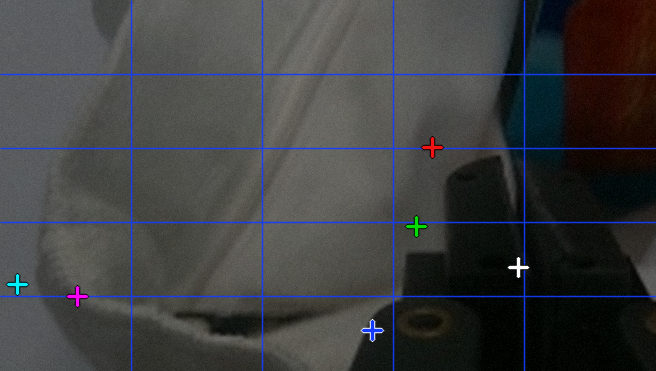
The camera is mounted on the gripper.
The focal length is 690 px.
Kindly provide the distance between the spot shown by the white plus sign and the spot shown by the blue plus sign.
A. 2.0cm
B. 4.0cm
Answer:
A.
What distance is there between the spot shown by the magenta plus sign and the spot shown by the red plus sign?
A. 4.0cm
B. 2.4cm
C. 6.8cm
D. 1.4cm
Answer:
C.
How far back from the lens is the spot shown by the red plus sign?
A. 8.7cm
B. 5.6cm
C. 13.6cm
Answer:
C.
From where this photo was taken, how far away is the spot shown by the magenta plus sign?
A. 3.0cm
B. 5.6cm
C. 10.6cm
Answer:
C.
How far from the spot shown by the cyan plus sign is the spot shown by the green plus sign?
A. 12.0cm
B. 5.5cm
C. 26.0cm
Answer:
A.
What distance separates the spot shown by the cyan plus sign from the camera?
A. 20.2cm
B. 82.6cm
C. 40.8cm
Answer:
A.
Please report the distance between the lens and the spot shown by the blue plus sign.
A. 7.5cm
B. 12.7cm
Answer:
A.
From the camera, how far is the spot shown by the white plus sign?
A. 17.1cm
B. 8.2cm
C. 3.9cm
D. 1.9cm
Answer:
B.
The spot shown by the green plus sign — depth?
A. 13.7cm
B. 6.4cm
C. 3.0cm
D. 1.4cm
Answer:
A.
